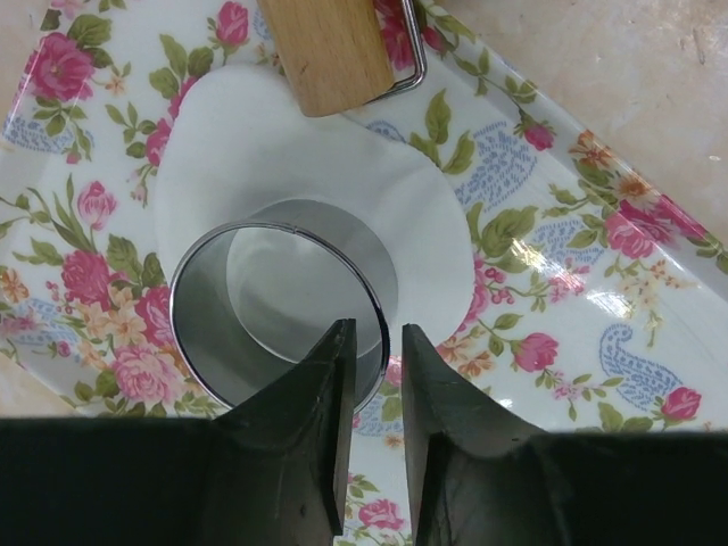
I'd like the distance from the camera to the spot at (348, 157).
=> about 166 millimeters
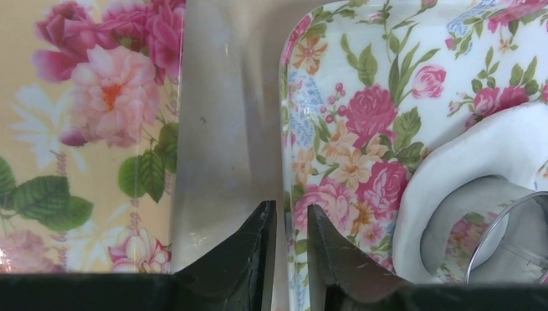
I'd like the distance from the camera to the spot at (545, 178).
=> about 221 millimeters
